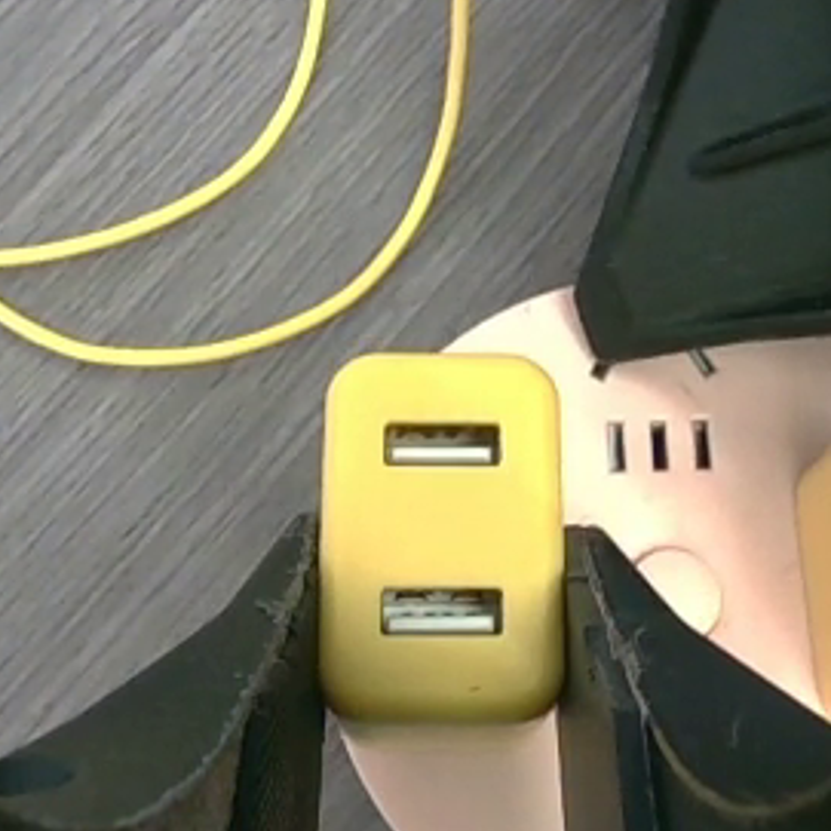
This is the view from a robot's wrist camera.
The length of the small yellow adapter at (x=443, y=443) is what? A rough figure will do.
0.04 m.
Is the breadth of the small yellow adapter at (x=443, y=443) smaller than 0.06 m?
Yes.
